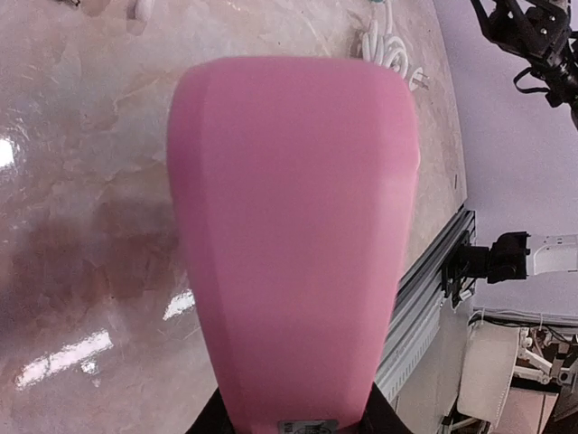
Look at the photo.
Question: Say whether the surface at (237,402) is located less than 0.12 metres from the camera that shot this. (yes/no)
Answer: Yes.

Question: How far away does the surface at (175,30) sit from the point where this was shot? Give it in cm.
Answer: 15.4 centimetres.

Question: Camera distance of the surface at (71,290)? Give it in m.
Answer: 0.121 metres.

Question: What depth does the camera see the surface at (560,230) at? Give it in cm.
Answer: 56.4 centimetres.

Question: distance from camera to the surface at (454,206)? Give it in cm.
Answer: 56.5 centimetres.

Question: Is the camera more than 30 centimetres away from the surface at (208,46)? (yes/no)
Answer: No.

